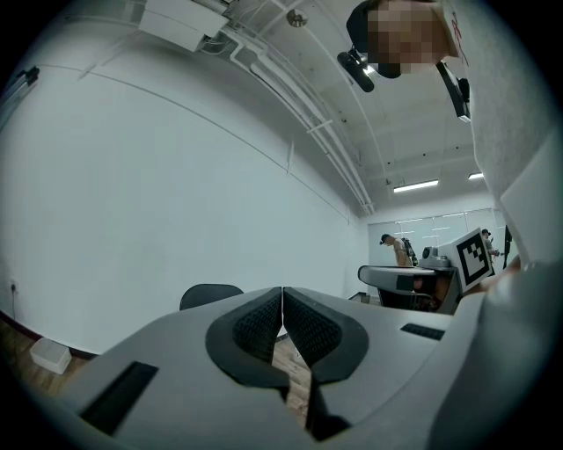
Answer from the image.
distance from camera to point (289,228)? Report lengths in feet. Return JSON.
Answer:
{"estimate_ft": 4.8}
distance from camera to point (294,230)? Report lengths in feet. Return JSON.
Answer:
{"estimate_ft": 5.0}
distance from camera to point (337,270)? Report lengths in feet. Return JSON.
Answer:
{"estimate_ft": 7.6}
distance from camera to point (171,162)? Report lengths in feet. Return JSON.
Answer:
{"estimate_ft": 2.3}
